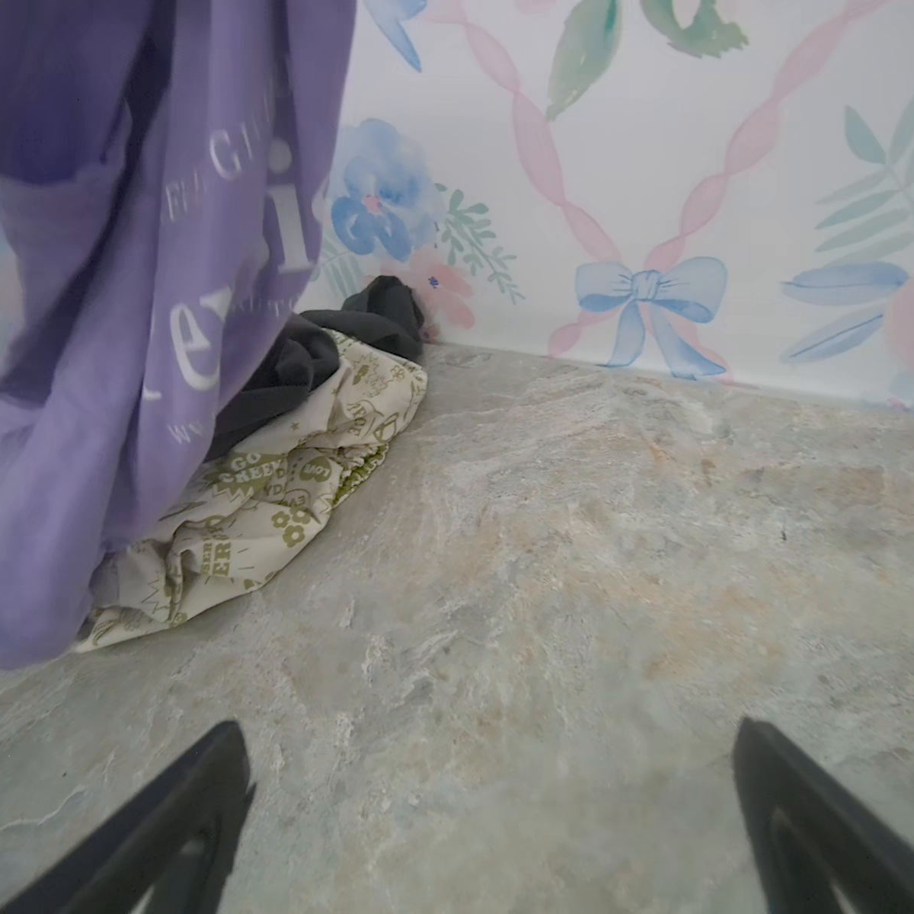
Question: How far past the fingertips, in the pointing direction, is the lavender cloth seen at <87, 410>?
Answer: The lavender cloth seen at <87, 410>: 16.1 centimeters.

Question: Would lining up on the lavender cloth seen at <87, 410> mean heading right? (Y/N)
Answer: N

